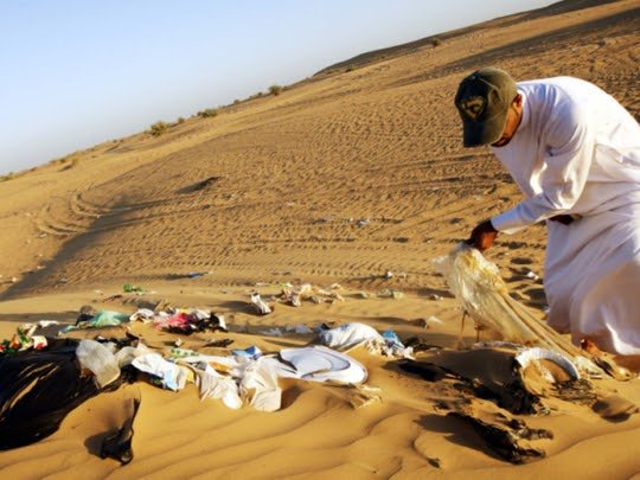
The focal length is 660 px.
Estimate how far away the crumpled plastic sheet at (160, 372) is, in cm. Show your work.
Endpoints: (135, 357), (185, 385)
Physical size: about 29.7 cm
Apparent size = sqrt((185 - 135)^2 + (385 - 357)^2) = 57 px
Distance = focal length * physical size / apparent size = 660 * 29.7 / 57 = 343.9 cm
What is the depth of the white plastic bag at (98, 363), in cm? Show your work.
Endpoints: (80, 340), (116, 380)
Physical size: about 26.5 cm
Apparent size = sqrt((116 - 80)^2 + (380 - 340)^2) = 54 px
Distance = focal length * physical size / apparent size = 660 * 26.5 / 54 = 323.9 cm
